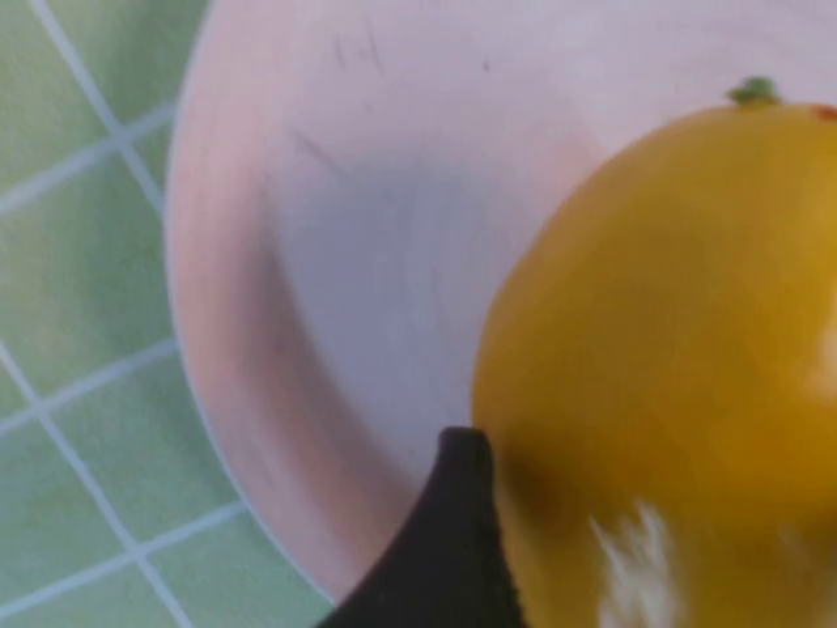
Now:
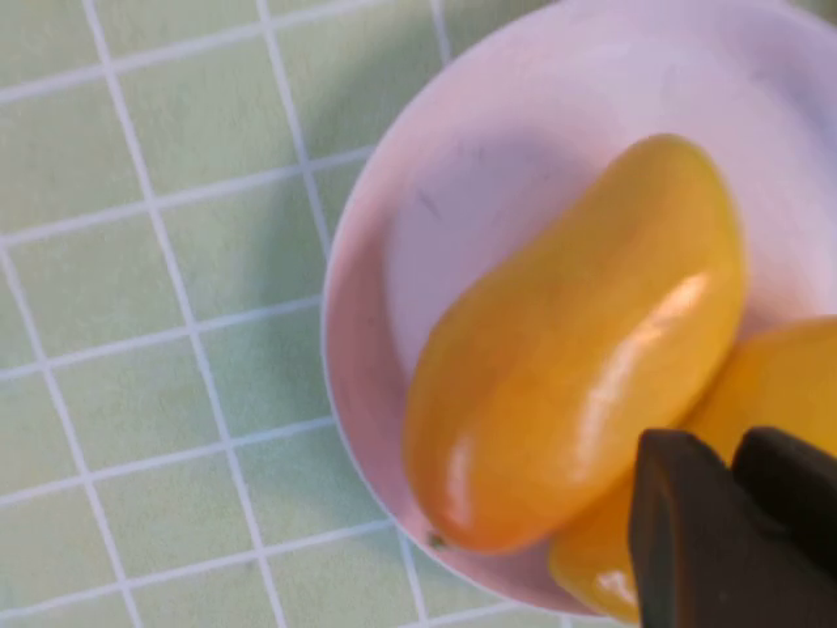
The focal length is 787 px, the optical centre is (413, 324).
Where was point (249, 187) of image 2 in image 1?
[50, 190]
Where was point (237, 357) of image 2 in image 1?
[112, 435]
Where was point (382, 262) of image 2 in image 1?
[271, 256]
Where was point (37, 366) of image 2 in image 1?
out of view
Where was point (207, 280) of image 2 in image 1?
[36, 337]
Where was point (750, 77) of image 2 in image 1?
out of view
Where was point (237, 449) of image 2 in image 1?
[152, 557]
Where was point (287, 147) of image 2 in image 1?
[84, 115]
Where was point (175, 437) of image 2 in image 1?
[65, 556]
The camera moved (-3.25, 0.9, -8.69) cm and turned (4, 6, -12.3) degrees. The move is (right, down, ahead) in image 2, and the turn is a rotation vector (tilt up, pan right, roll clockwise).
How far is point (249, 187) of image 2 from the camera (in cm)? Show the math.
Same point in image 1: (50, 190)
Lens distortion: small
Without the rotation = (50, 190) rotated by (-4, -6, 12.3) degrees = (-16, 154)
Disparity in x = -16 − 249 = -265 px
Pixels from centre = -16 − 413 = -429 px
Depth = (focal length × move right − pixels from centre × move ahead) ÷ disparity = (787 × (-3.25) − (-429) × (-8.69)) ÷ (-265) = (-2557.75 − 3728.01) ÷ (-265) = -6285.76 ÷ (-265) = 23.7 cm
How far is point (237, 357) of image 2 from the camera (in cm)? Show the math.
Same point in image 1: (112, 435)
Lens distortion: small
Without the rotation = (112, 435) rotated by (-4, -6, 12.3) degrees = (-14, 418)
Disparity in x = -14 − 237 = -251 px
Pixels from centre = -14 − 413 = -427 px
Depth = (focal length × move right − pixels from centre × move ahead) ÷ disparity = (787 × (-3.25) − (-427) × (-8.69)) ÷ (-251) = (-2557.75 − 3710.63) ÷ (-251) = -6268.38 ÷ (-251) = 25.0 cm
